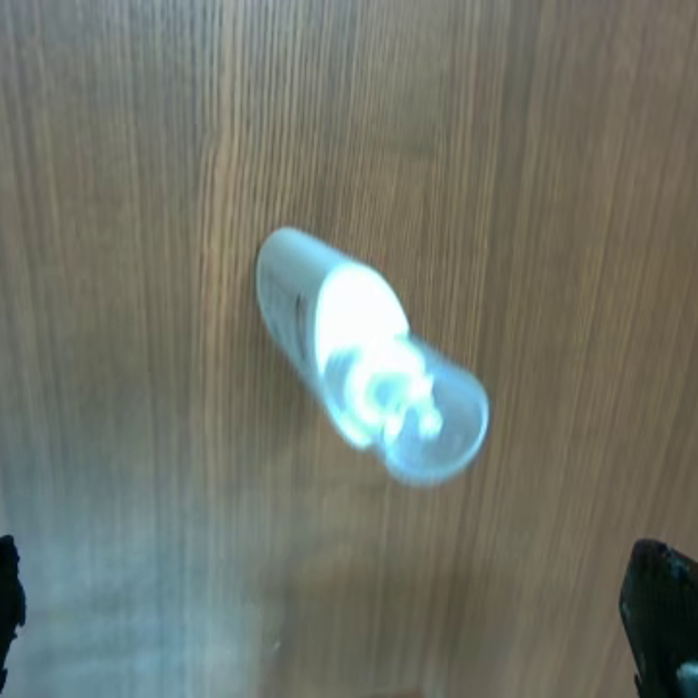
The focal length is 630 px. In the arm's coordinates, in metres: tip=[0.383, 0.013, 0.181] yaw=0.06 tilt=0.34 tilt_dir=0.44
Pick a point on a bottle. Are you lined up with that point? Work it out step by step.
Bottle: at (404, 400)
Where the gripper would land: (182, 285)
Offset right in the picture ≈ 0.043 m
Offset up in the picture ≈ -0.004 m
Picture right, in the arm's axes = (cos(yaw), sin(yaw)) = (cos(0.06), sin(0.06)) = (0.998, 0.060)
Picture up, in the arm's axes = (-sin(yaw), cos(yaw)) = (-0.060, 0.998)
Move = offset right × picture right + offset up × picture up = 0.043 × (0.998, 0.060) + (-0.004) × (-0.060, 0.998) = (0.043, -0.001) m
New position = tip + move = (0.383, 0.013) + (0.043, -0.001) = (0.426, 0.012) m
Distance to move = √(0.043² + (-0.001)²) = 0.043 m
Lined up (within 0.02 m)? 0.043 ≥ 0.02, so no
